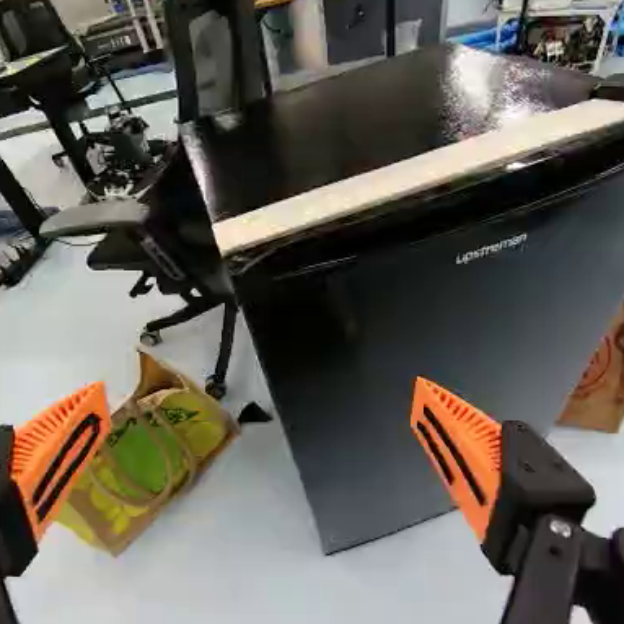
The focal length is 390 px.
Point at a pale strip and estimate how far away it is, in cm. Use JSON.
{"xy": [351, 196], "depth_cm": 34.1}
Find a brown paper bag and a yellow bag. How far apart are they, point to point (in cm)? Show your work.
Brown paper bag: pixel (602, 399), depth ≈ 85.3 cm
Yellow bag: pixel (170, 427), depth ≈ 93.5 cm
Gap across the image ≈ 98.3 cm
Depth gap = 93.5 - 85.3 = 8.2 cm
Total distance = √(gap across the image² + depth gap²) = √(98.3² + 8.2²) = 98.6 cm
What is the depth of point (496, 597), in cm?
72.3
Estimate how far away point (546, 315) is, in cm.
44.4
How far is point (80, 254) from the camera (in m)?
2.04
